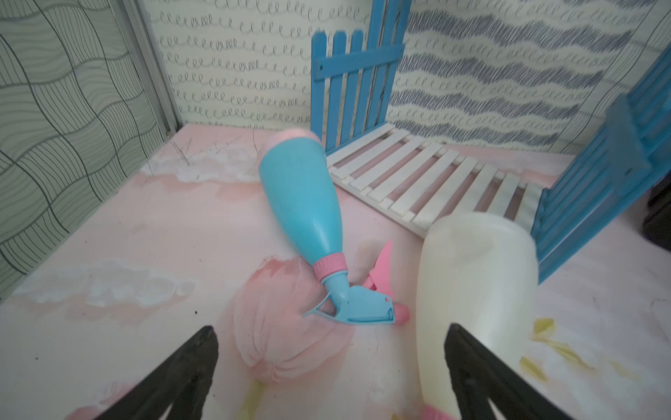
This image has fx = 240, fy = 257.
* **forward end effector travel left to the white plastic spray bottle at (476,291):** 2 inches
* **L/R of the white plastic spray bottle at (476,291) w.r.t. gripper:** Right
